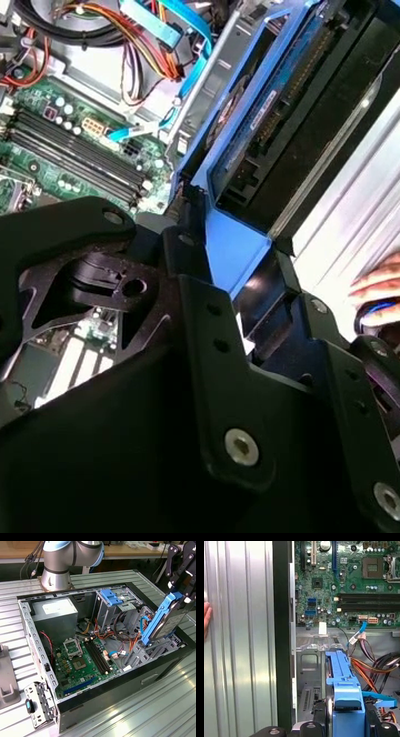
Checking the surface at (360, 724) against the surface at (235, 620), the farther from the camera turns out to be the surface at (235, 620).
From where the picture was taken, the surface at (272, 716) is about 49 centimeters away.
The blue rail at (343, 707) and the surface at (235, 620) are 39 centimeters apart.
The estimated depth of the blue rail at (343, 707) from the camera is 13 centimeters.
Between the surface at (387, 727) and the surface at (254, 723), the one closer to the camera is the surface at (387, 727).
